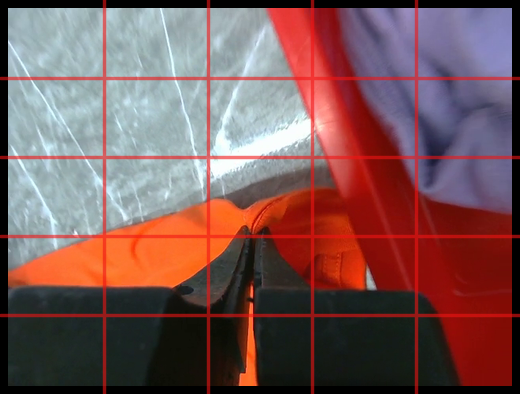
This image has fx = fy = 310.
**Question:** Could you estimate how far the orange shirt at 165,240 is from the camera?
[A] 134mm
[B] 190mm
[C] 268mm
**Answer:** C

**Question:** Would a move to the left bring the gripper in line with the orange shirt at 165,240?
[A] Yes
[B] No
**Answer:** A

